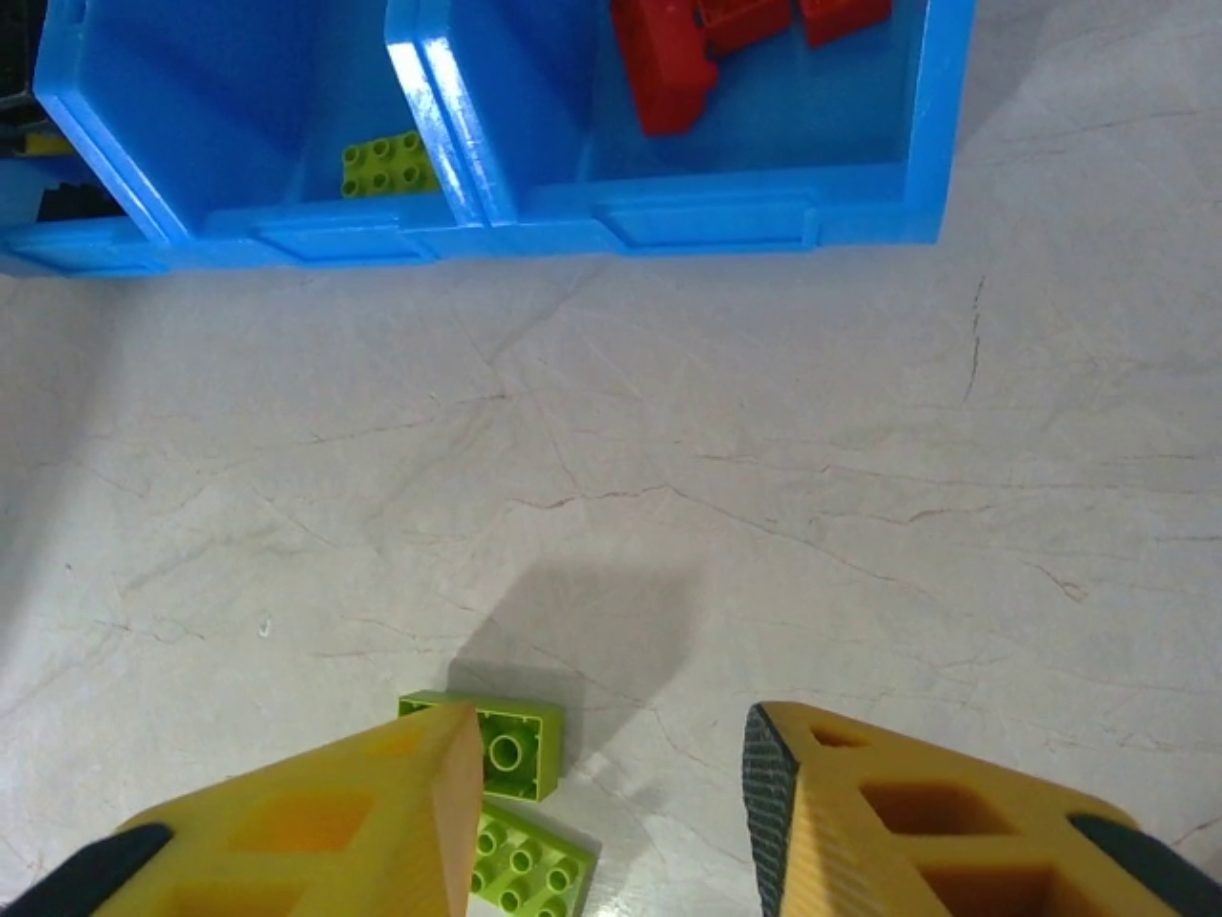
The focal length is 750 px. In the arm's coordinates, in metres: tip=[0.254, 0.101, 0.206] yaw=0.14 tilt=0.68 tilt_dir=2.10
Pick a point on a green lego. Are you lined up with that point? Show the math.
Green lego: pixel (520, 730)
Going straight down, the gripper lands at: (768, 634)
Offset right in the picture ≈ -0.093 m
Offset up in the picture ≈ -0.035 m
Picture right, in the arm's axes = (cos(yaw), sin(yaw)) = (cos(0.14), sin(0.14)) = (0.990, 0.140)
Picture up, in the arm's axes = (-sin(yaw), cos(yaw)) = (-0.140, 0.990)
Move = offset right × picture right + offset up × picture up = -0.093 × (0.990, 0.140) + (-0.035) × (-0.140, 0.990) = (-0.087, -0.048) m
Target = tip + move = (0.254, 0.101) + (-0.087, -0.048) = (0.167, 0.053) m
Length of the move = √((-0.087)² + (-0.048)²) = 0.099 m
Lined up (within 0.02 m)? 0.099 ≥ 0.02, so no
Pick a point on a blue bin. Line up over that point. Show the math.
Blue bin: pixel (214, 113)
Going straight down, the gripper lands at: (768, 634)
Offset right in the picture ≈ -0.219 m
Offset up in the picture ≈ 0.224 m
Picture right, in the arm's axes = (cos(yaw), sin(yaw)) = (cos(0.14), sin(0.14)) = (0.990, 0.140)
Picture up, in the arm's axes = (-sin(yaw), cos(yaw)) = (-0.140, 0.990)
Move = offset right × picture right + offset up × picture up = -0.219 × (0.990, 0.140) + 0.224 × (-0.140, 0.990) = (-0.248, 0.191) m
Target = tip + move = (0.254, 0.101) + (-0.248, 0.191) = (0.006, 0.292) m
Length of the move = √((-0.248)² + 0.191²) = 0.313 m
Already lined up (within 0.02 m)? 0.313 ≥ 0.02, so no
